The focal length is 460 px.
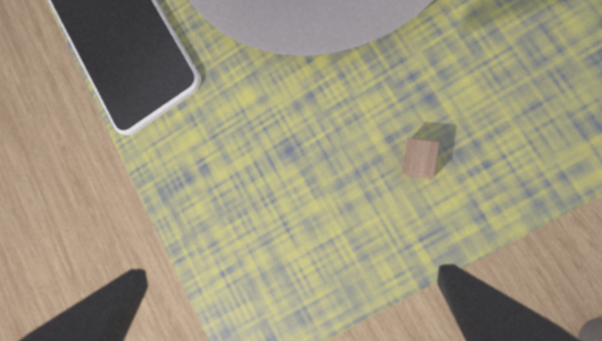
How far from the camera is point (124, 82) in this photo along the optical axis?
33.7 centimetres

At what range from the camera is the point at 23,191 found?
1.209 metres

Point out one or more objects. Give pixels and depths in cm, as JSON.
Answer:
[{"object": "block", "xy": [420, 158], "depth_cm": 28.1}, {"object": "phone", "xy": [121, 38], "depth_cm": 34.3}]

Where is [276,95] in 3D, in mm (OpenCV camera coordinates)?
(-18, -53, 323)

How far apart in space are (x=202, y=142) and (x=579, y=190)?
0.245 meters

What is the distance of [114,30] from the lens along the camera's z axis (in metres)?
0.345

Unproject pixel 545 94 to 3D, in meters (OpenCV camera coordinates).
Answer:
(0.151, -0.047, 0.291)

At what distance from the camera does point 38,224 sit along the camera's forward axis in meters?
1.187

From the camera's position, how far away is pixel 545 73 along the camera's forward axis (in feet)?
0.960

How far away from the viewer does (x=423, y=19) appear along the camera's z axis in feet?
1.021

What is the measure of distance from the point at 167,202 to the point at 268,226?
0.078 meters

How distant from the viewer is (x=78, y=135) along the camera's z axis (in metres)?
1.201

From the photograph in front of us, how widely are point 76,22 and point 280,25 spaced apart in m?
0.165

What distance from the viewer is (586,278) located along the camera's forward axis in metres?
0.938
